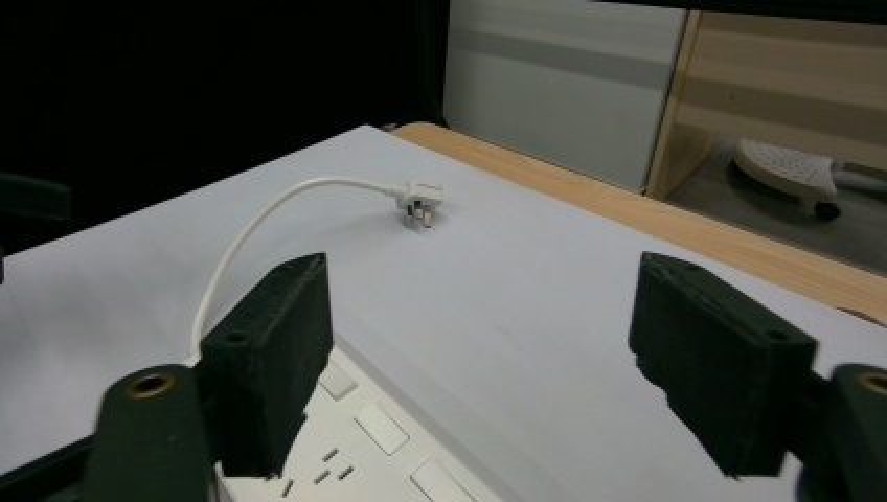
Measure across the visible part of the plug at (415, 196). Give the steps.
Real size ≈ 3.8 cm
Opposite edges: (397, 187), (434, 207)
Apparent size = √((434 − 397)² + (207 − 187)²) = 42 px
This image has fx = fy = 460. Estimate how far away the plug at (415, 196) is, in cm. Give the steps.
Distance from the camera = focal length × real size / apparent size = 460 × 3.8 / 42 = 41.6 cm
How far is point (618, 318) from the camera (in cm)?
31.6
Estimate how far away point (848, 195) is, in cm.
155.9
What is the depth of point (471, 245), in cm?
39.1
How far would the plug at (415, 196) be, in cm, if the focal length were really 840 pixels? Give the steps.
Distance from the camera = focal length × real size / apparent size = 840 × 3.8 / 42 = 76.0 cm
